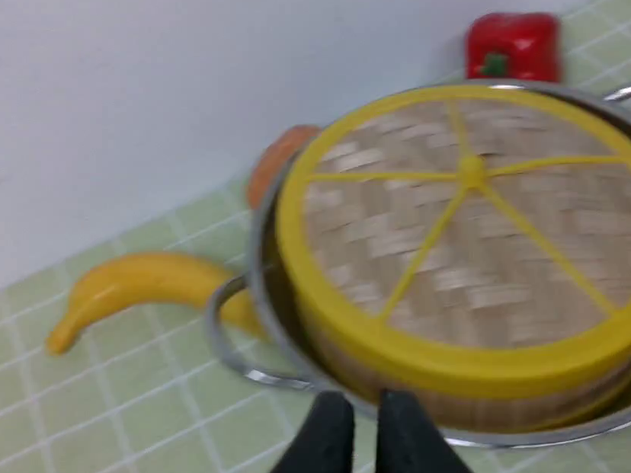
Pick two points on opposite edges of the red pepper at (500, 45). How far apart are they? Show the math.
Real size ≈ 6.8 cm
Edges: (466, 45), (557, 47)
Apparent size = √((557 − 466)² + (47 − 45)²) = 91 px
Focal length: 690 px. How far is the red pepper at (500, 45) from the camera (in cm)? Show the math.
Depth = focal length × real size ÷ apparent size = 690 × 6.8 ÷ 91 = 51.6 cm
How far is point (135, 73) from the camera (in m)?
0.47
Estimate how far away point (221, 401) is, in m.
0.43
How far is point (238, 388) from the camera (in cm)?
43.1
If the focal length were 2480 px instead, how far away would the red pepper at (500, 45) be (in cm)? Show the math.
Depth = focal length × real size ÷ apparent size = 2480 × 6.8 ÷ 91 = 185.3 cm
